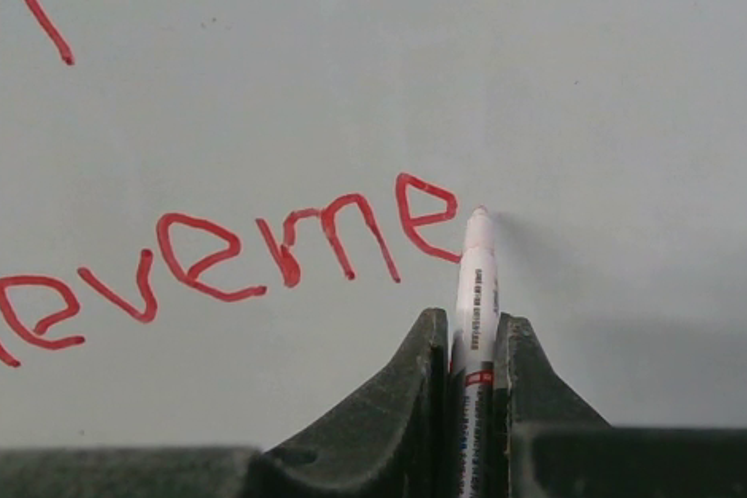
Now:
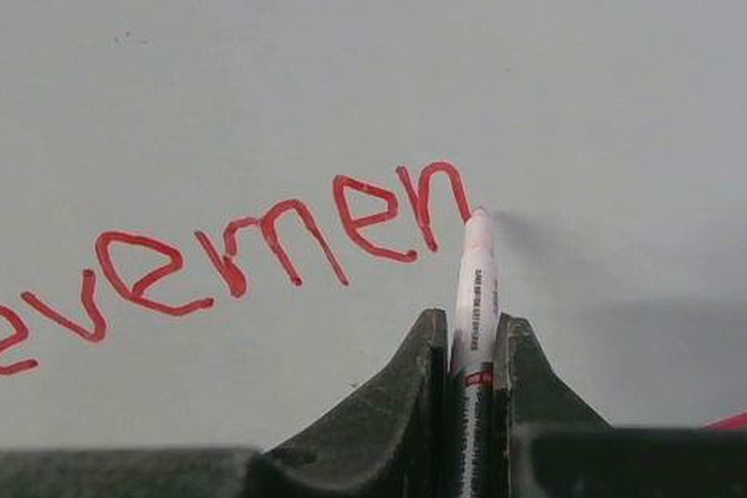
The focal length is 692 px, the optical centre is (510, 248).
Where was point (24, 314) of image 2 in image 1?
[78, 289]
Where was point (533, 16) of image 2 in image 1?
[606, 33]
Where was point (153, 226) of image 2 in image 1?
[216, 211]
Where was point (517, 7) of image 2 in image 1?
[592, 22]
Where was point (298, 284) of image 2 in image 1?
[351, 277]
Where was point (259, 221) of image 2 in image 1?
[320, 213]
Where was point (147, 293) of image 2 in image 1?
[201, 277]
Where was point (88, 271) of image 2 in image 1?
[146, 251]
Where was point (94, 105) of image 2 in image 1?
[173, 87]
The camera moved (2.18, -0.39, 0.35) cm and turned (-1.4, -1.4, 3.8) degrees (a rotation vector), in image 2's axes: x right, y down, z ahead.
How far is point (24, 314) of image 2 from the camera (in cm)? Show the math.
In image 1: (78, 289)
Lens distortion: small
Corrected for the turn = (78, 289) rotated by (1.4, 1.4, -3.8) degrees = (105, 299)
Parallax in x = 105 − 24 = 81 px
Pixels from centre = 105 − 510 = -405 px
Depth = (focal length × move right − pixels from centre × move ahead) / parallax = (692 × 2.18 − (-405) × 0.35) / 81 = (1508.56 − (-141.75)) / 81 = 1650.31 / 81 = 20.4 cm
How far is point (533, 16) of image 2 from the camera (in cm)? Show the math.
In image 1: (606, 33)
Lens distortion: small
Corrected for the turn = (606, 33) rotated by (1.4, 1.4, -3.8) degrees = (609, 7)
Parallax in x = 609 − 533 = 76 px
Pixels from centre = 609 − 510 = 99 px
Depth = (focal length × move right − pixels from centre × move ahead) / parallax = (692 × 2.18 − 99 × 0.35) / 76 = (1508.56 − 34.65) / 76 = 1473.91 / 76 = 19.4 cm
